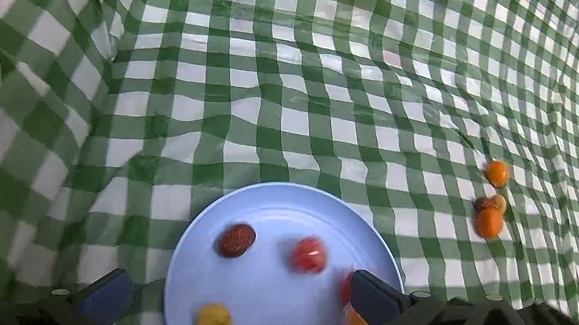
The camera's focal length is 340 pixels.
### Suppose the image is rotated 180 degrees. Which of the wrapped red fruit seen at (308, 254) or the yellow fruit seen at (213, 321) would end up nearer the bottom edge?
the wrapped red fruit

### Reading the picture as a north-up map, is the yellow fruit seen at (213, 321) further north than the dark red date?
no

### If crop_x is updated from the wrapped red fruit seen at (308, 254)'s center x to the yellow fruit seen at (213, 321)'s center x, does the crop move toward the left or right?
left

